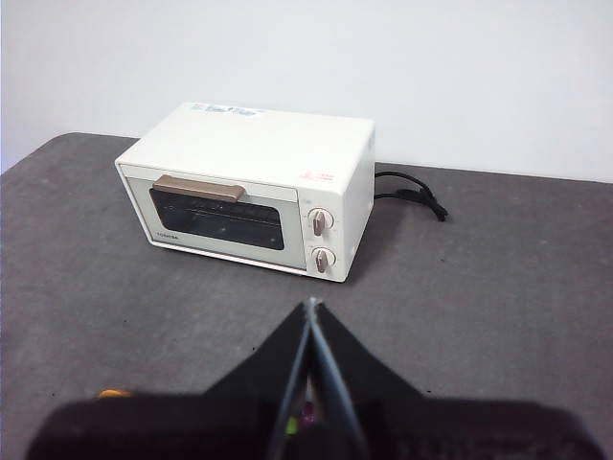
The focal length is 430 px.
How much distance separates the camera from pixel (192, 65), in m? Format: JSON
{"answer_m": 0.946}
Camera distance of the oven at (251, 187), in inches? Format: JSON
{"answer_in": 23.7}
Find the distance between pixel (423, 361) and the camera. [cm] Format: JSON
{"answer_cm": 59.8}
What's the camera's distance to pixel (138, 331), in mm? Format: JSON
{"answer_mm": 657}
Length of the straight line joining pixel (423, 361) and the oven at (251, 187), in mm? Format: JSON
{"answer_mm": 340}
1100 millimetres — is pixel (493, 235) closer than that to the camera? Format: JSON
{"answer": true}
